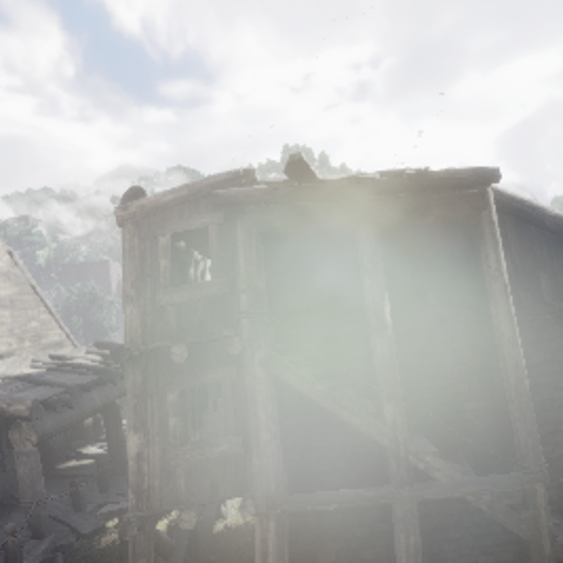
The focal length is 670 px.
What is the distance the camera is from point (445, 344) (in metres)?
14.2

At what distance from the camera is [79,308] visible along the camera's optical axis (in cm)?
5286

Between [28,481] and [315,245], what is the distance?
7170mm

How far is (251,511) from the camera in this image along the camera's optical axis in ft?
38.9

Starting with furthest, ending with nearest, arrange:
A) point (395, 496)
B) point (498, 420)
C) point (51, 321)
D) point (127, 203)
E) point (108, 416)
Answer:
point (51, 321), point (108, 416), point (498, 420), point (127, 203), point (395, 496)

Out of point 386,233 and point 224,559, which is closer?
point 386,233

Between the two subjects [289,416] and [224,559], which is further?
[224,559]

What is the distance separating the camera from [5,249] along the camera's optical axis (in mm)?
18158

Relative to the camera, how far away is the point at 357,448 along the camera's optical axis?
14.1 metres

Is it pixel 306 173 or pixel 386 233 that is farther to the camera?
pixel 386 233

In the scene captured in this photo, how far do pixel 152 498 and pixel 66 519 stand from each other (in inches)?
137

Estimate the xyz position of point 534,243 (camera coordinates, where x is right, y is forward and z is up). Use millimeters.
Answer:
(5580, 14264, 827)

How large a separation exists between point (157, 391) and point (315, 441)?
364 centimetres

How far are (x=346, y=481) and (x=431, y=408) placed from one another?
2.29 metres

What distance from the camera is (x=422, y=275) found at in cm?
1434

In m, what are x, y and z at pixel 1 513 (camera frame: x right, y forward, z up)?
(-6.01, 15.87, -5.01)

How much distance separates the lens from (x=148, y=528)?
1225cm

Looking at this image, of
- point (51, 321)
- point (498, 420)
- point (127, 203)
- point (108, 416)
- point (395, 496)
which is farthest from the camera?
point (51, 321)

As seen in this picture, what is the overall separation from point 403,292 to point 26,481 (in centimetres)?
823

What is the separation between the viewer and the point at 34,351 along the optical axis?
19746mm

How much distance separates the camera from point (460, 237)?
1436cm

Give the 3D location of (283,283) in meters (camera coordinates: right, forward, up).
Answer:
(0.11, 14.57, -0.03)

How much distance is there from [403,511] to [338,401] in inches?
84.5
